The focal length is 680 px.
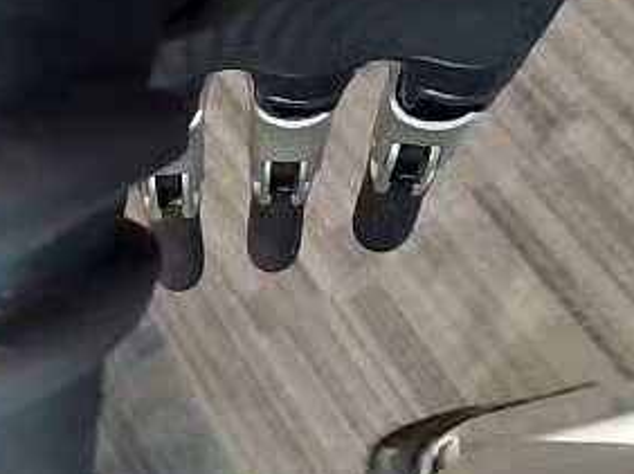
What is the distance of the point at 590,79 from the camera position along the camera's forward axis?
585 mm

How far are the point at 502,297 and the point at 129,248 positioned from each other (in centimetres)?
51.3

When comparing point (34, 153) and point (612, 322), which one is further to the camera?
point (612, 322)

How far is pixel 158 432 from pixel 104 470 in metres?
0.064

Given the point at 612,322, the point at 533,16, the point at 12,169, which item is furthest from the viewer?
the point at 612,322

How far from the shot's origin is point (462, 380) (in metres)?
0.535

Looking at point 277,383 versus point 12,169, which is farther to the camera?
point 277,383

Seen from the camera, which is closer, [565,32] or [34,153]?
[34,153]

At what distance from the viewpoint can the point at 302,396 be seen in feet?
1.831

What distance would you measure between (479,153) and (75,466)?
21.76 inches

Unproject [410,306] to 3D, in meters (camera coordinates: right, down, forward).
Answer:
(0.074, 0.058, 0.561)

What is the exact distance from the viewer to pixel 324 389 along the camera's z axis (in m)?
0.555

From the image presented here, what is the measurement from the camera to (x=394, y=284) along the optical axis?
22.42 inches

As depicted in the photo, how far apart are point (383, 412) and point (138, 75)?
1.680ft

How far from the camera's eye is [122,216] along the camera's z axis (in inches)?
2.50

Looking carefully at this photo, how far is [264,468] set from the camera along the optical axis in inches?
21.49

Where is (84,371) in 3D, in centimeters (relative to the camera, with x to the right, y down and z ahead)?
(-2.1, 1.2, 5.8)

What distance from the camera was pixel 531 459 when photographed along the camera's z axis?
0.188 metres

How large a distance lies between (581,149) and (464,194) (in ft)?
0.292

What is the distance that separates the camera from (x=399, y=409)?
0.539 meters

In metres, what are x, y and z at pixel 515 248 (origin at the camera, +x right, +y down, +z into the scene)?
(0.152, 0.011, 0.557)

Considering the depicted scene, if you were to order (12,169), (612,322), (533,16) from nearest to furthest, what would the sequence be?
1. (12,169)
2. (533,16)
3. (612,322)

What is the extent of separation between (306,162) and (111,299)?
0.420 ft
